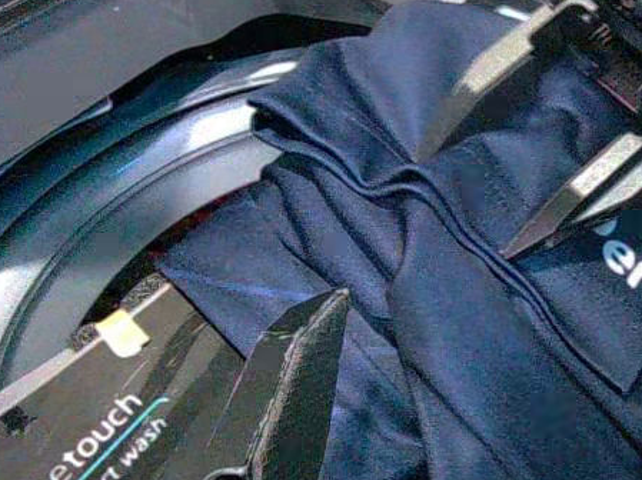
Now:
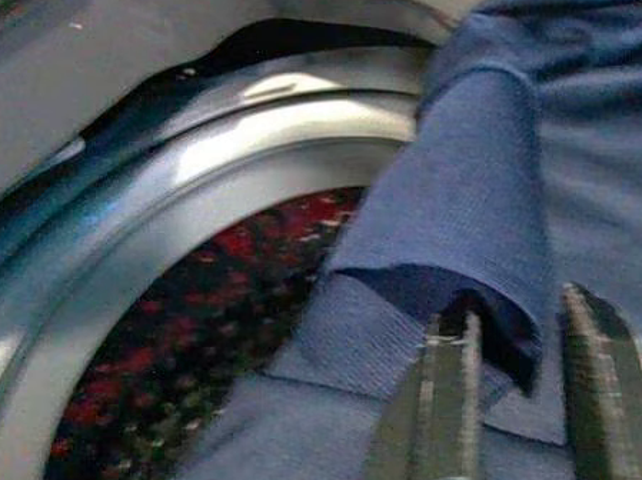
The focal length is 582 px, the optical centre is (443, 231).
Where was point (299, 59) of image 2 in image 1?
[298, 50]
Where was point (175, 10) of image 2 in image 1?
[195, 1]
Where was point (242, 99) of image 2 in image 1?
[249, 80]
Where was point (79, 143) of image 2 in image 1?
[107, 104]
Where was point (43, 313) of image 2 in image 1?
[68, 244]
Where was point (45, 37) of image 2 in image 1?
[88, 16]
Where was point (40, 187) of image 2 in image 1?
[75, 139]
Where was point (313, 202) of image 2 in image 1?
hidden
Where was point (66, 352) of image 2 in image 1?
[83, 279]
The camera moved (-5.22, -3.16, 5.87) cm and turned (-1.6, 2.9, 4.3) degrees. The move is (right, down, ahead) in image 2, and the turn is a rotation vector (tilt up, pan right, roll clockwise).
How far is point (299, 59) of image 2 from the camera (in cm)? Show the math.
Match in image 1: (298, 50)
Lens distortion: small
With the camera's turn undone = (298, 50) rotated by (1.6, -2.9, -4.3) degrees = (251, 42)
Parallax in x = 251 - 299 = -48 px
Pixels from centre = 251 - 443 = -192 px
Depth = (focal length * move right - pixels from centre * move ahead) / parallax = (582 * (-5.22) - (-192) * 5.87) / (-48) = (-3038.04 - (-1127.04)) / (-48) = -1911 / (-48) = 39.8 cm
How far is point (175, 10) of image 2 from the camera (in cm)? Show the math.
Match in image 1: (195, 1)
Lens distortion: small
With the camera's turn undone = (195, 1) rotated by (1.6, -2.9, -4.3) degrees = (138, -3)
Parallax in x = 138 - 175 = -37 px
Pixels from centre = 138 - 443 = -305 px
Depth = (focal length * move right - pixels from centre * move ahead) / parallax = (582 * (-5.22) - (-305) * 5.87) / (-37) = (-3038.04 - (-1790.35)) / (-37) = -1247.69 / (-37) = 33.7 cm
